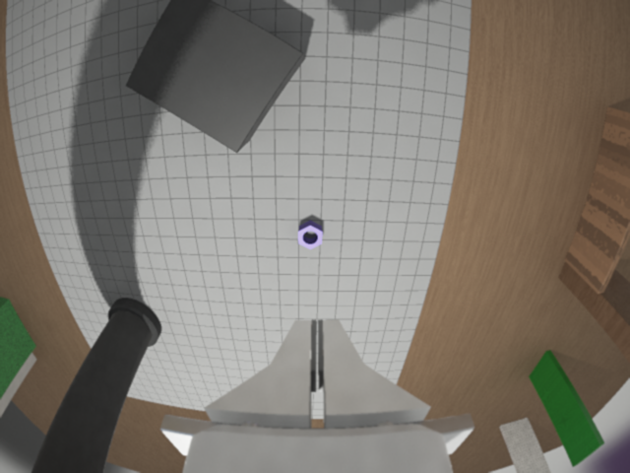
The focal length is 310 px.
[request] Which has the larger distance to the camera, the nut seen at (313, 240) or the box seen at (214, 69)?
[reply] the nut
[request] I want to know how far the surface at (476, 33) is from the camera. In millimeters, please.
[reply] 863 mm
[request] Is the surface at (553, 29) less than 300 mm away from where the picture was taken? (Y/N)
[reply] N
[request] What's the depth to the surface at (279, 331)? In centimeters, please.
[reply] 42.2 cm
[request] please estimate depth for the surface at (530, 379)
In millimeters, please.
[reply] 1909 mm
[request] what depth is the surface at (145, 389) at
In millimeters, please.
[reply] 517 mm
